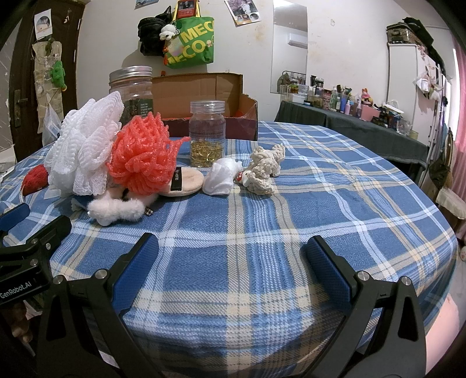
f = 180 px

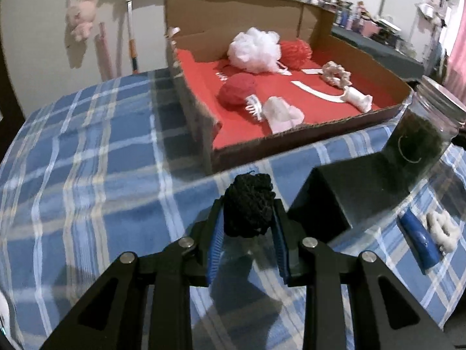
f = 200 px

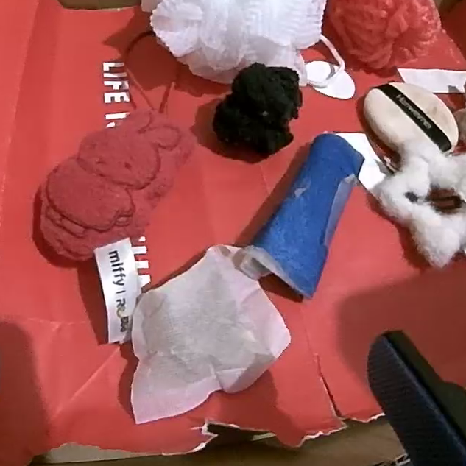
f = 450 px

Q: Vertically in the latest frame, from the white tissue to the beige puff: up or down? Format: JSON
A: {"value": "up"}
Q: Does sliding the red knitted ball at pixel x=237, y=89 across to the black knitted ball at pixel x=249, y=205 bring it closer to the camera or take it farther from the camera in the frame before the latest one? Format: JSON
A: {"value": "closer"}
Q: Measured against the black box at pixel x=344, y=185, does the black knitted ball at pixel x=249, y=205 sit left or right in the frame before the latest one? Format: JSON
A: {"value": "left"}
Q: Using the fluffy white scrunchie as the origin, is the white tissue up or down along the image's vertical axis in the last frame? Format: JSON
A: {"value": "down"}
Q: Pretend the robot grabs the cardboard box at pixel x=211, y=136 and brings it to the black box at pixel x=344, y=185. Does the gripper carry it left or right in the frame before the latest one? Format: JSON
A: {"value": "right"}
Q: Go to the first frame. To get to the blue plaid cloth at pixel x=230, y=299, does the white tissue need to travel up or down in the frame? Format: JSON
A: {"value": "down"}
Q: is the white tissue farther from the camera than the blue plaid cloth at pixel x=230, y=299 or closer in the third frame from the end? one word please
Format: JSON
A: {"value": "farther"}
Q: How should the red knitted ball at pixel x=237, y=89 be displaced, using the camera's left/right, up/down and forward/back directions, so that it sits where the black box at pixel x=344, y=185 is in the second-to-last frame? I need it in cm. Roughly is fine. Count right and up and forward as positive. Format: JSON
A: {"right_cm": 7, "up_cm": -9, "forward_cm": -13}
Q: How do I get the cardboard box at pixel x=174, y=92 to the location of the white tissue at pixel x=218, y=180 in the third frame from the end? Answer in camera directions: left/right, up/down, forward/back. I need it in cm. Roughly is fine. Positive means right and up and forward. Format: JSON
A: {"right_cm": 16, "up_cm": -28, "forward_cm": -32}
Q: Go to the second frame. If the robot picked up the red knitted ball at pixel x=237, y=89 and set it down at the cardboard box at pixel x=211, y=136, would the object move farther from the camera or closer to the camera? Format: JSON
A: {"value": "closer"}
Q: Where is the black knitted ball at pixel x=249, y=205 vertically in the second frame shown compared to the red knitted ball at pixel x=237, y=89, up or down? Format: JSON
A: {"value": "down"}
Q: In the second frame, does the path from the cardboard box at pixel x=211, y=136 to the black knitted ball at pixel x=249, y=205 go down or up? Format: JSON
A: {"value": "down"}
